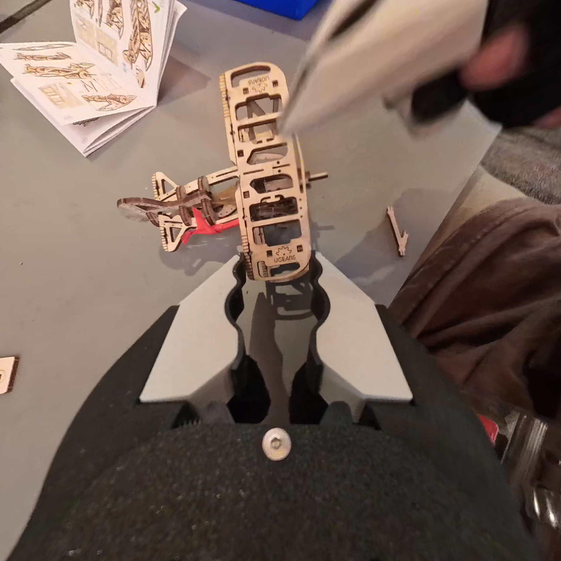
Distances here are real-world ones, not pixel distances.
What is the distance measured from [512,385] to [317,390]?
14.2cm

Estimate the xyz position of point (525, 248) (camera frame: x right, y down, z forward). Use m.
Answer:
(0.197, -0.026, 0.189)

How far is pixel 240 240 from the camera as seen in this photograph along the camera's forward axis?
0.20 m

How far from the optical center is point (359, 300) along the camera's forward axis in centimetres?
9.7

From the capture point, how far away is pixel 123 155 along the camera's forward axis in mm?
234

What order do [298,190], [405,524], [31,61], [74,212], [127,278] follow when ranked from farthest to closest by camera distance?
[31,61]
[74,212]
[127,278]
[298,190]
[405,524]

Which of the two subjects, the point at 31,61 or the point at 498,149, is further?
the point at 498,149

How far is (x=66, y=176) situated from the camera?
0.755 feet

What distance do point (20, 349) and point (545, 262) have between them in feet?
1.32

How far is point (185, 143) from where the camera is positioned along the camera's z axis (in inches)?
9.24

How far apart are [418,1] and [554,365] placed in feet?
0.60

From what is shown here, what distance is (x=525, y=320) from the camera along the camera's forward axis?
0.507 ft

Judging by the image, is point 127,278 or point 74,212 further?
point 74,212

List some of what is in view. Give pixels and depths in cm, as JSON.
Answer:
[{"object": "wooden biplane model", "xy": [267, 188], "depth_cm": 14.8}, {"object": "loose wooden strut", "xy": [397, 230], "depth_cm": 18.8}, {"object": "brown sleeve", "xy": [485, 288], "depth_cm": 18.3}, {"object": "instruction booklet", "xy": [85, 82], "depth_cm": 24.7}, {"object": "grey table", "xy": [76, 273], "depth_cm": 19.8}]

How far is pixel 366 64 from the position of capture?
7.4 centimetres

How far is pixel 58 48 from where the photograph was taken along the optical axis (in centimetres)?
27.0

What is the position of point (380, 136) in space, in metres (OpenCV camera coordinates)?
(0.095, -0.137, 0.223)

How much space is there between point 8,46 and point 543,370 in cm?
55.0
